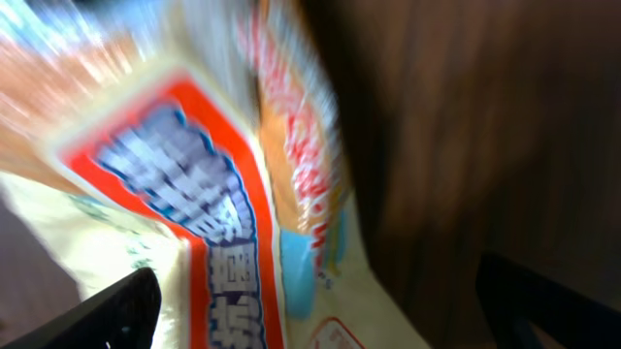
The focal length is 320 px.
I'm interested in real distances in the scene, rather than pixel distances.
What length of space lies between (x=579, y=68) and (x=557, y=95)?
0.010m

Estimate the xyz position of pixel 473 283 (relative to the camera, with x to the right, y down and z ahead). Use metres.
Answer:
(0.069, 0.046, 0.131)

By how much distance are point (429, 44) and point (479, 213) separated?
0.067 metres

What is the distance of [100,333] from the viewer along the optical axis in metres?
0.069

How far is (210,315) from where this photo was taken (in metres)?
0.105

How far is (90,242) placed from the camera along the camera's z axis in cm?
11.9

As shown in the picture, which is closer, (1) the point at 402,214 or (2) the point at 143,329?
(2) the point at 143,329

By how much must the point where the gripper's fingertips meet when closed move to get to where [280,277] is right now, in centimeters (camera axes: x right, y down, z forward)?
(-0.9, 0.0, 1.1)

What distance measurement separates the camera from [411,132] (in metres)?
0.114

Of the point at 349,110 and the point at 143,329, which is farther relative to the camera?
the point at 349,110

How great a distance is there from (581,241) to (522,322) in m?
0.071

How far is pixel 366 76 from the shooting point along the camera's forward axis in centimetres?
10.8

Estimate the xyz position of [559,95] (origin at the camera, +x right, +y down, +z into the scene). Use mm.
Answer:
(88, -27, 109)

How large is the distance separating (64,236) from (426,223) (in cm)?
14.1

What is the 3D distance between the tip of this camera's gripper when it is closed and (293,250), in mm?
15

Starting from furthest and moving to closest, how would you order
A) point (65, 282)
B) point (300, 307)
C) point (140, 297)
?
1. point (65, 282)
2. point (300, 307)
3. point (140, 297)

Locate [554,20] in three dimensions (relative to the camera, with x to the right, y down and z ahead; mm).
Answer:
(81, -50, 102)

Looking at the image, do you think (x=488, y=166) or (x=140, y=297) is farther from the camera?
(x=488, y=166)

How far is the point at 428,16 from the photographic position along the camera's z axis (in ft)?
0.336

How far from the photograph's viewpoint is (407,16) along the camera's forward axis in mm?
103

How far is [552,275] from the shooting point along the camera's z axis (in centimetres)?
12.9

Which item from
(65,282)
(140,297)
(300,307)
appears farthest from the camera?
(65,282)

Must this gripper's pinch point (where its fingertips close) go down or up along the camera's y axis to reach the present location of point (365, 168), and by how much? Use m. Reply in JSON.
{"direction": "up", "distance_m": 0.037}

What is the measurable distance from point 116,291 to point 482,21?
0.133m

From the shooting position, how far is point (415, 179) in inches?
4.67

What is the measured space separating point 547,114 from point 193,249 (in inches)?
5.23

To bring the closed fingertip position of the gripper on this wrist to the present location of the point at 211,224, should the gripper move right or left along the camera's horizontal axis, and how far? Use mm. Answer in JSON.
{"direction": "left", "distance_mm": 32}
